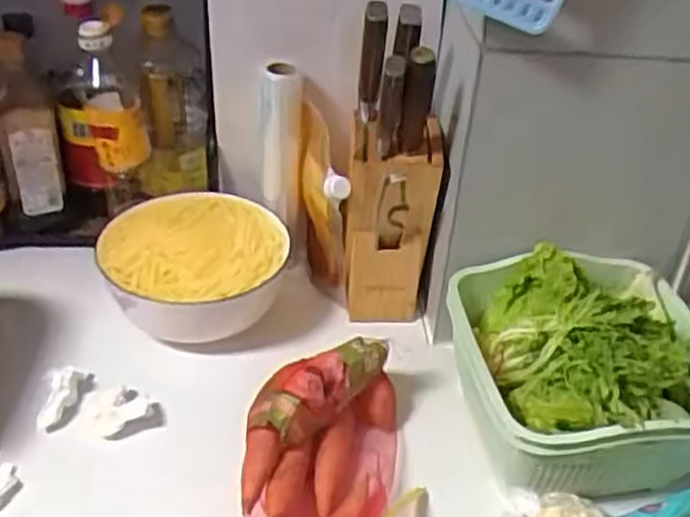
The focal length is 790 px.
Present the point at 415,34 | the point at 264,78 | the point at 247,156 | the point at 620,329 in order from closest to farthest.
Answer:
the point at 620,329, the point at 415,34, the point at 264,78, the point at 247,156

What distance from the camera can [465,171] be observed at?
2.673 ft

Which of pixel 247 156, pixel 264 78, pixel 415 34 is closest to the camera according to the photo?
pixel 415 34

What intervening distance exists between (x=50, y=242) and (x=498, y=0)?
59.8cm

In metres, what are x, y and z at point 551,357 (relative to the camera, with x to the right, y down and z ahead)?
(0.189, 0.090, 0.716)

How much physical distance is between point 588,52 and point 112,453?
563 millimetres

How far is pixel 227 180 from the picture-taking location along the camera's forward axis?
3.159 feet

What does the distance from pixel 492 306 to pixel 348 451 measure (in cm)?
20.2

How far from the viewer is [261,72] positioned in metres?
0.879

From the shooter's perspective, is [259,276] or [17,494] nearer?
[17,494]

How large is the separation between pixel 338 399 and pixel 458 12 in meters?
0.358

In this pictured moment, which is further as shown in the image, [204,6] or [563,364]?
[204,6]

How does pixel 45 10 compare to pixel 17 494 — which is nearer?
pixel 17 494

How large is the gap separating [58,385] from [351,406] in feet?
0.916

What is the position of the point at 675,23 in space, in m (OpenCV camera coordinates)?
(0.288, -0.205, 0.675)

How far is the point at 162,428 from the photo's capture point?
2.520 ft

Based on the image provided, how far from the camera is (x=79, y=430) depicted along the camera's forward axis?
0.764m

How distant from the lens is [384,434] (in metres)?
0.773

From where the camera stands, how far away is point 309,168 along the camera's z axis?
88.9 cm

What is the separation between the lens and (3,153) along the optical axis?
907 millimetres

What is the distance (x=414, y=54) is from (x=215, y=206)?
0.320 metres

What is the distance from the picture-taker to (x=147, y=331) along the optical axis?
33.28 inches

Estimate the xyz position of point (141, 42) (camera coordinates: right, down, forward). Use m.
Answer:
(-0.220, -0.235, 0.876)
